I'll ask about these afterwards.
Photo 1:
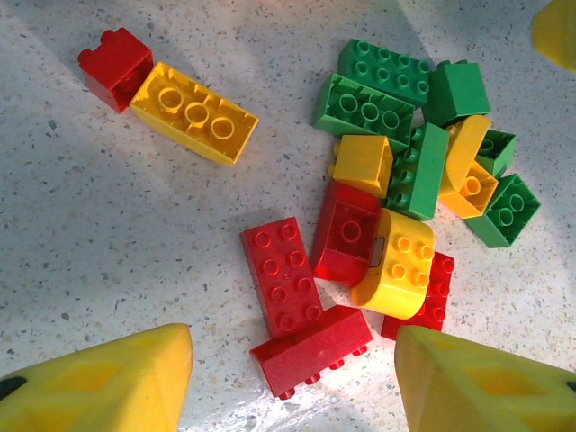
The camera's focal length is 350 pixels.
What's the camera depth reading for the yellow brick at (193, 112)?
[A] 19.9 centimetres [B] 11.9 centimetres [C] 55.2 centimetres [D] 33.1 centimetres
A
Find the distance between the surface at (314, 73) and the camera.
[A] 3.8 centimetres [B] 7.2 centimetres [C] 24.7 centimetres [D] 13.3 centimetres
C
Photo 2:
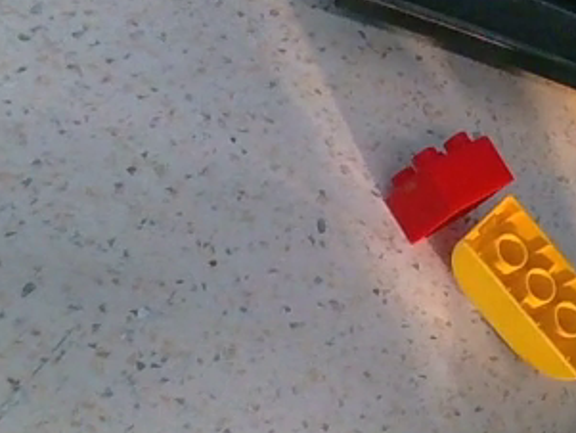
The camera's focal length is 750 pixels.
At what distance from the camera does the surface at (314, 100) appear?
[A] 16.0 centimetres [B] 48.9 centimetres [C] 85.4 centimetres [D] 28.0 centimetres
D
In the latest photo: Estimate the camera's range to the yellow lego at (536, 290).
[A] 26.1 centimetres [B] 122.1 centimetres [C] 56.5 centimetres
A
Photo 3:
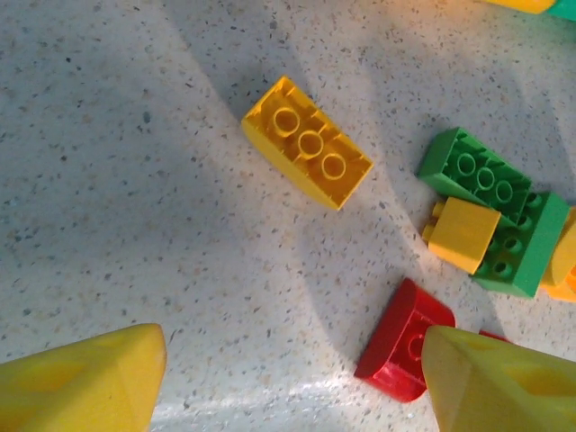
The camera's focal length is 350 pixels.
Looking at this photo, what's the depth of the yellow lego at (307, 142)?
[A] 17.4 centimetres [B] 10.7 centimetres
A
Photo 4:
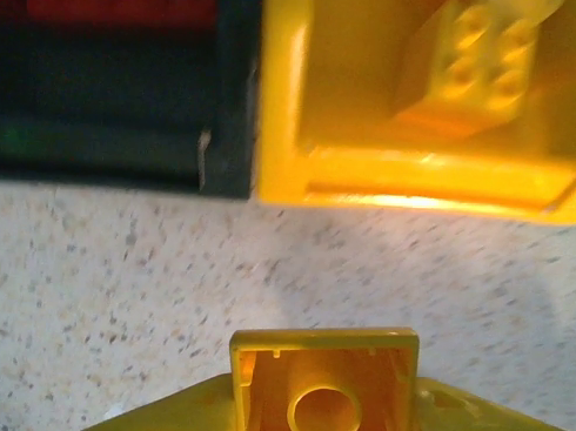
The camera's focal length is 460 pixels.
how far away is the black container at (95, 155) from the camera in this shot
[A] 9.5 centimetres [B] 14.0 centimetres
B
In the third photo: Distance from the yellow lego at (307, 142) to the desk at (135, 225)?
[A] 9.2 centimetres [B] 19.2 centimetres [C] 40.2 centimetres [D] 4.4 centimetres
A
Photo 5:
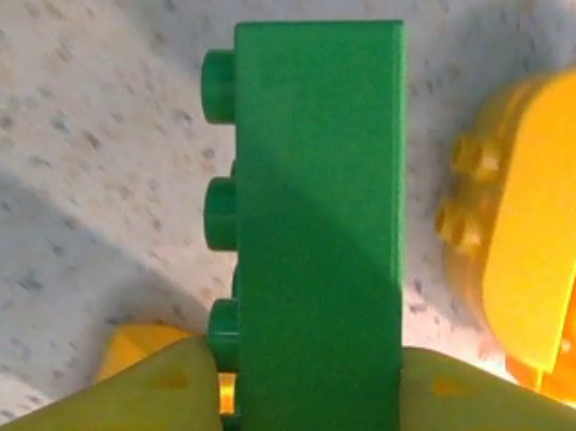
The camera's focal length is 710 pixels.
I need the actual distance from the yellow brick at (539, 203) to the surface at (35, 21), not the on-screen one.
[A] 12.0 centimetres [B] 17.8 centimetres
A
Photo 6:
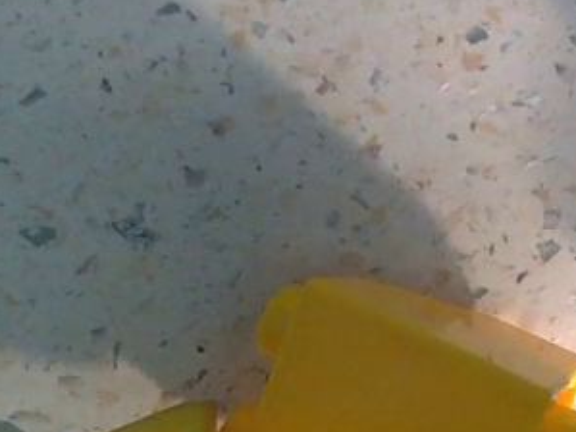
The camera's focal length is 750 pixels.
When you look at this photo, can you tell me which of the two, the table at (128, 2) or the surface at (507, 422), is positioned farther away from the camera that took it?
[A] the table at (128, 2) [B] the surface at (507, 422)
A
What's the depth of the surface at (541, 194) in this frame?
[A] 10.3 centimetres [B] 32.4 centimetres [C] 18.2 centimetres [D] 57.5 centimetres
A
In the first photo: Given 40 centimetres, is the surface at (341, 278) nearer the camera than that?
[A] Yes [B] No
A
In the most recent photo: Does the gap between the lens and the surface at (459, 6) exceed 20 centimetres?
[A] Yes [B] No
B
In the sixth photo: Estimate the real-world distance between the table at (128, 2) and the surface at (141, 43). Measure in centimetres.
0.5 centimetres
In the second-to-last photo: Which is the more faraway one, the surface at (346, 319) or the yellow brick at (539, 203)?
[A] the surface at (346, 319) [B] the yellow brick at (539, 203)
B
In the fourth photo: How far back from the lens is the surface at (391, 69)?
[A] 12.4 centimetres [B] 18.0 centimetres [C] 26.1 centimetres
B
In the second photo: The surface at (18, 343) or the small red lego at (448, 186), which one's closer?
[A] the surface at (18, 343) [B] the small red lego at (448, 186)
A
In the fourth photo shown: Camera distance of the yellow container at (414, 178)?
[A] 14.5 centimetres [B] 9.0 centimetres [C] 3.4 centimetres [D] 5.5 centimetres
A
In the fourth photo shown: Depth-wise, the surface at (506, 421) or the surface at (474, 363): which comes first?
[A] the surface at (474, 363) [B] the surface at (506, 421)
B
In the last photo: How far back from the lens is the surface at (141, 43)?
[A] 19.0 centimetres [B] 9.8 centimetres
B
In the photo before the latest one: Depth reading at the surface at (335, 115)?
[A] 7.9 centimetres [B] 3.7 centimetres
A
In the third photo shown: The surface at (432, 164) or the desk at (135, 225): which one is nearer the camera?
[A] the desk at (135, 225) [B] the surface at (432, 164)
A
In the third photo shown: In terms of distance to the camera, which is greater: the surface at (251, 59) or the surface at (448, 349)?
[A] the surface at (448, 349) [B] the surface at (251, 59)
B
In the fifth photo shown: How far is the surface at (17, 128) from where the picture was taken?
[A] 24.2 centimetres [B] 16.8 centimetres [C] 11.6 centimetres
B
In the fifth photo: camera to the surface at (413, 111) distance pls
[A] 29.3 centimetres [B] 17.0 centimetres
B
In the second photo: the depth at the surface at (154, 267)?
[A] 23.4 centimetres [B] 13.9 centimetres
A
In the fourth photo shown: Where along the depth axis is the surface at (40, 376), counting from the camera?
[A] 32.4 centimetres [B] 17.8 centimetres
B
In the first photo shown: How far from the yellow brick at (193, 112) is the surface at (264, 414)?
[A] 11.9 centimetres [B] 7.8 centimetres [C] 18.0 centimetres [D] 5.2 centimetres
C
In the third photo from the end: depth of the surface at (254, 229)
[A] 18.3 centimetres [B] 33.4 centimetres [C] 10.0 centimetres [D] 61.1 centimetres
A
